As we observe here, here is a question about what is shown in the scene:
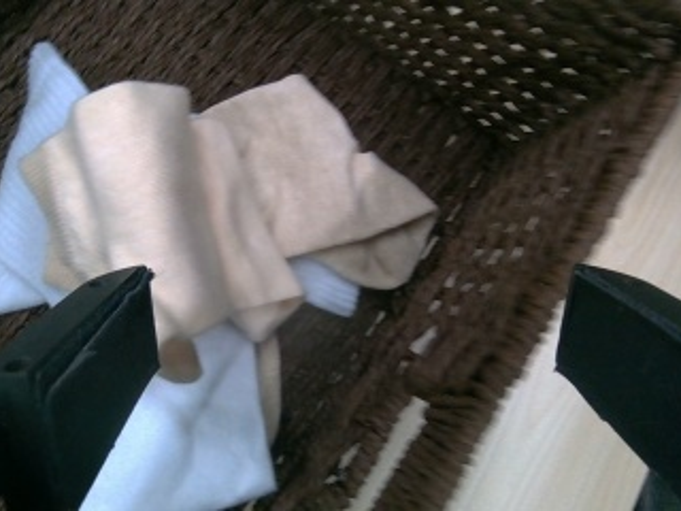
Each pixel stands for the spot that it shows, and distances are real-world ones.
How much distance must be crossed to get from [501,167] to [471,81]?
0.046 meters

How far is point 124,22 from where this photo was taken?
0.746ft

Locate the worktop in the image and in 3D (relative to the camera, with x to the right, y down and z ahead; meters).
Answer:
[669,245], at (0.200, -0.006, 0.293)

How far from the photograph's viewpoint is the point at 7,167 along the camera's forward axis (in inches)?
6.89

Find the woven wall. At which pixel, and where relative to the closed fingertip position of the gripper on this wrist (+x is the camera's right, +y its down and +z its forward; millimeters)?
(518, 245), offset (60, -11, 53)

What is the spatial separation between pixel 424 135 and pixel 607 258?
13.2 cm

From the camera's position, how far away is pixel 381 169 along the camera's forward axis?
0.720 feet

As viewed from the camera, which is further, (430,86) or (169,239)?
(430,86)

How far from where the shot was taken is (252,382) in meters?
0.197

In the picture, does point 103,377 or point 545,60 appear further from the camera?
point 545,60

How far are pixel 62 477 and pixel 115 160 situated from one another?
11.7cm

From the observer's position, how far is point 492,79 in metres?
0.224

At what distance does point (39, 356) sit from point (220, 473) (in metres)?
0.141

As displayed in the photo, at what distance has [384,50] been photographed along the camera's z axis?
250mm

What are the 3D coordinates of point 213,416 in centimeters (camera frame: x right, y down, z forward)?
(-5.2, 6.6, 18.6)

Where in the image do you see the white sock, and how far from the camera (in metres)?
[179,448], 0.179 metres

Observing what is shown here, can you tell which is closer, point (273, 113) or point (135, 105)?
point (135, 105)

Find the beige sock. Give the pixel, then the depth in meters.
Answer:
(211, 201), 0.178 meters

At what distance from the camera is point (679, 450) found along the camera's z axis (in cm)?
7.0

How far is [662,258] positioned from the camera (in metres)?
0.290

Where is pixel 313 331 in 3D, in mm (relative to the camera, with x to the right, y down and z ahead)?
(-13, 36, 222)
